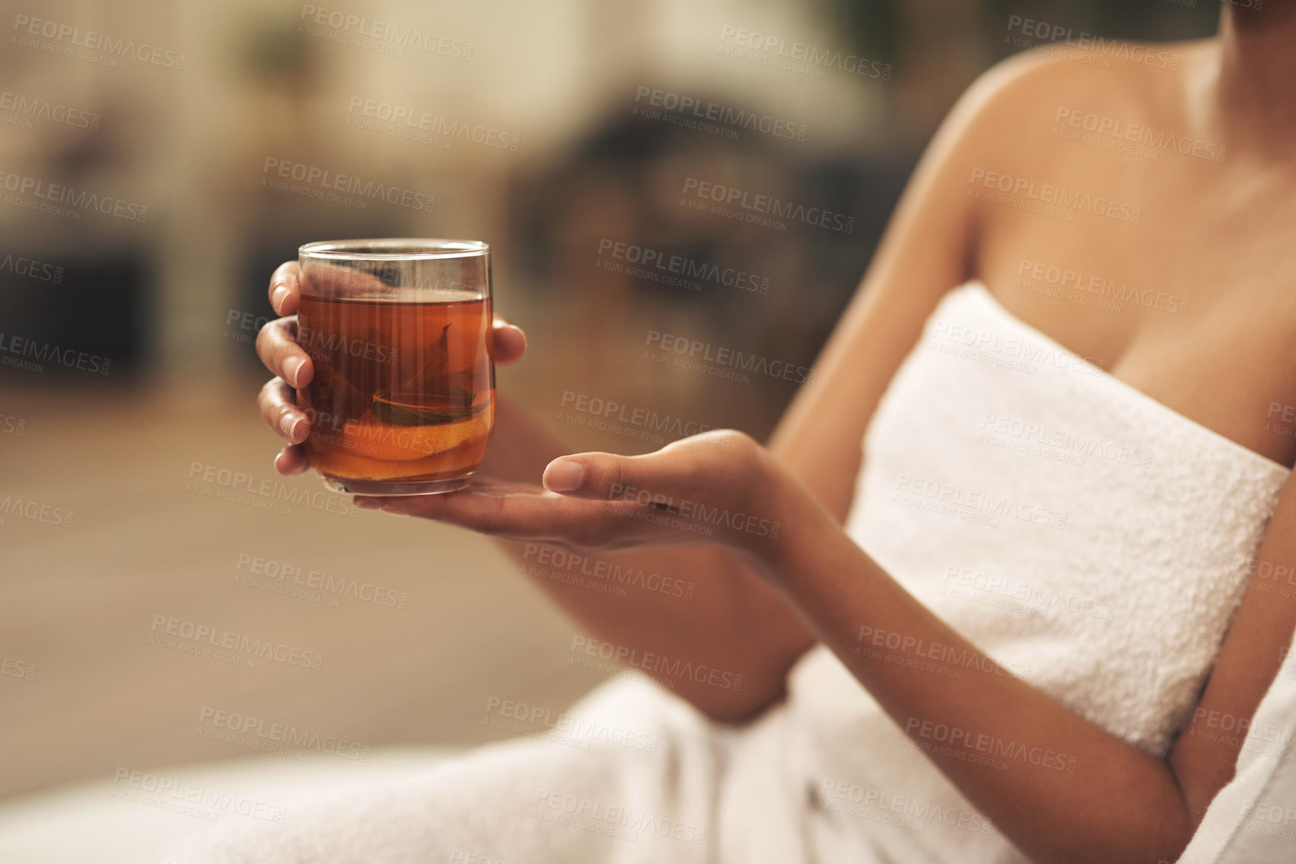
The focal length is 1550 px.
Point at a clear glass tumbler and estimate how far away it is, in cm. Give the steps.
Position in the image: (398, 363)
Opposite edges: (393, 239), (400, 492)
Size in pixels = sqrt((400 - 393)**2 + (492 - 239)**2) = 253 px
Physical size ~ 9.5 cm
Depth = focal length * physical size / size in pixels = 1550 * 9.5 / 253 = 58.2 cm
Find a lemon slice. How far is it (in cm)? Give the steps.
Position in the image: (409, 438)
Opposite edges: (342, 444), (489, 430)
Size in pixels = sqrt((489 - 342)**2 + (444 - 430)**2) = 148 px
Physical size ~ 5.5 cm
Depth = focal length * physical size / size in pixels = 1550 * 5.5 / 148 = 57.6 cm
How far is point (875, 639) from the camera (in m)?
0.59
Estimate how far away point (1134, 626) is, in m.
0.62
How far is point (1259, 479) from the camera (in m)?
0.61
